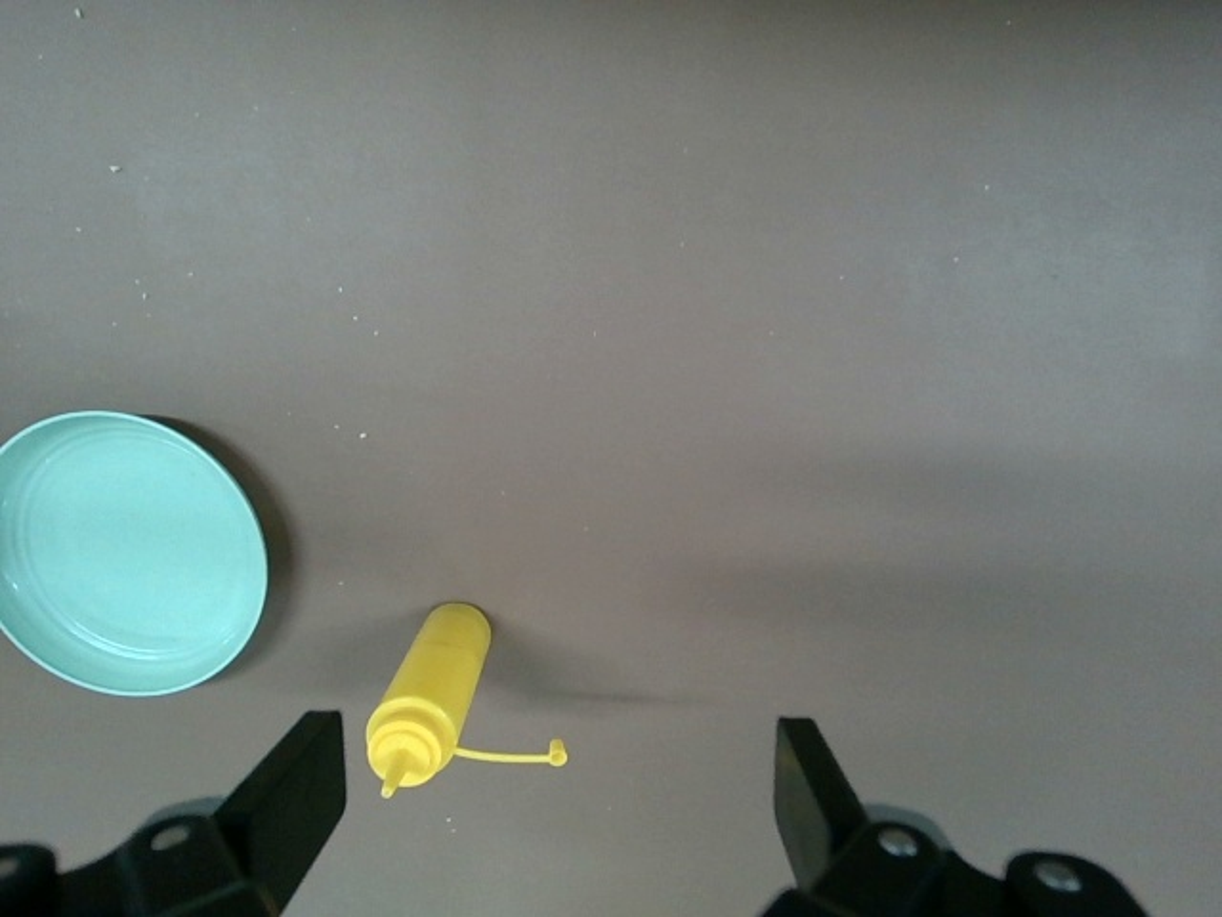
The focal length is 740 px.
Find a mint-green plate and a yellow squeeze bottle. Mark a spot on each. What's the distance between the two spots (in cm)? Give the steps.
Mint-green plate: pixel (134, 554), depth: about 50.9 cm
Yellow squeeze bottle: pixel (413, 730), depth: about 38.0 cm
Difference in the image plane: about 24.1 cm
Depth difference = 50.9 - 38.0 = 12.9 cm
Straight-line distance = sqrt(difference in the image plane^2 + depth difference^2) = sqrt(24.1^2 + 12.9^2) = 27.3 cm
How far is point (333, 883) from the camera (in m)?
0.568
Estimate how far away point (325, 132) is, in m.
0.453
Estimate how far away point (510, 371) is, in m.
0.481
